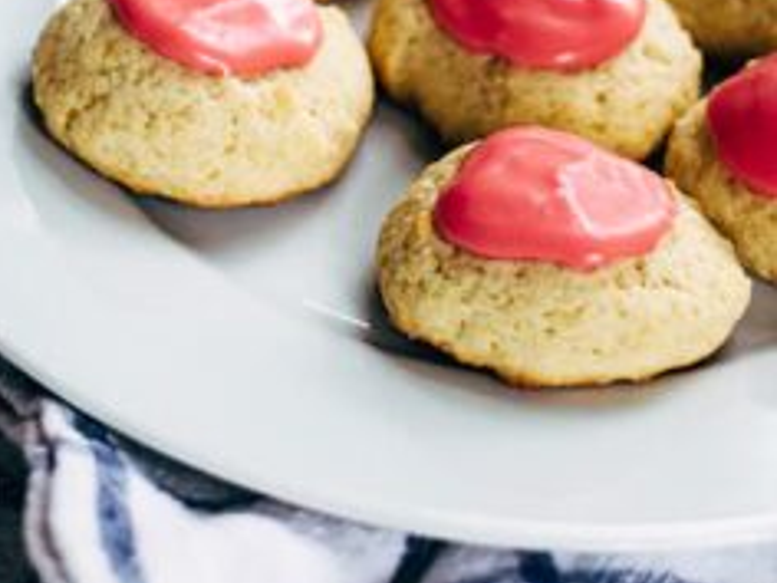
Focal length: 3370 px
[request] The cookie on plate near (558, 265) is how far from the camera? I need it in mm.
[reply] 444 millimeters
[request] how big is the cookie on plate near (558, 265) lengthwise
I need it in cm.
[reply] 4.9 centimeters
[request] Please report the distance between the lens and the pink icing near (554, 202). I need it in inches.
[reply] 17.6 inches
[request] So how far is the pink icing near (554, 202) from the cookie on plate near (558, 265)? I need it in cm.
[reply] 0.8 centimeters
